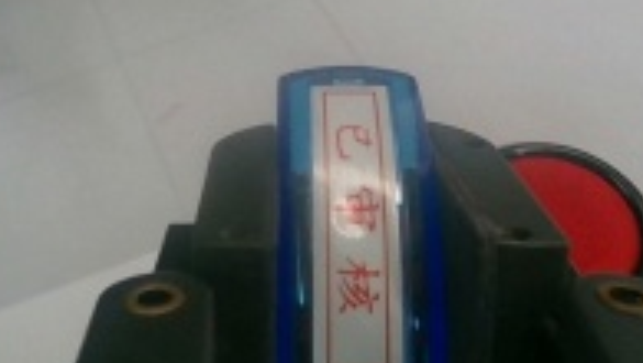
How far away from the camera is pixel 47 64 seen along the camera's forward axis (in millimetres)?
309

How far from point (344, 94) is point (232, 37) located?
226mm

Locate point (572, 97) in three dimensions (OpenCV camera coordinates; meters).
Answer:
(0.098, -0.033, 0.286)

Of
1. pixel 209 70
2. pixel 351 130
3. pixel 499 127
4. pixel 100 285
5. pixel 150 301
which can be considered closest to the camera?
pixel 150 301

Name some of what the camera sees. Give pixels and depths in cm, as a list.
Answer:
- stamp (361, 245): 8.8 cm

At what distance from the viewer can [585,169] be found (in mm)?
251

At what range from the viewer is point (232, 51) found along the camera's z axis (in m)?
0.308

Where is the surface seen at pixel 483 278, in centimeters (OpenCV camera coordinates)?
(1.7, 1.0, 7.7)

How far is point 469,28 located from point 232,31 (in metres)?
0.104

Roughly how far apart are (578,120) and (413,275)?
8.39 inches

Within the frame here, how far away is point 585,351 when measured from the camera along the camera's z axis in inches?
2.68

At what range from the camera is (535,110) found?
0.928 feet

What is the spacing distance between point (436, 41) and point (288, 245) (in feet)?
0.768

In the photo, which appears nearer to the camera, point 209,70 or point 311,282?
point 311,282

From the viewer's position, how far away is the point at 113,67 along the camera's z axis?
307mm

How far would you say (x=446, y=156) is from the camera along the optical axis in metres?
0.094

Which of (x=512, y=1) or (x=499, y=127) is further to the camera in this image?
(x=512, y=1)

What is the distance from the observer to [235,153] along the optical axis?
0.098m
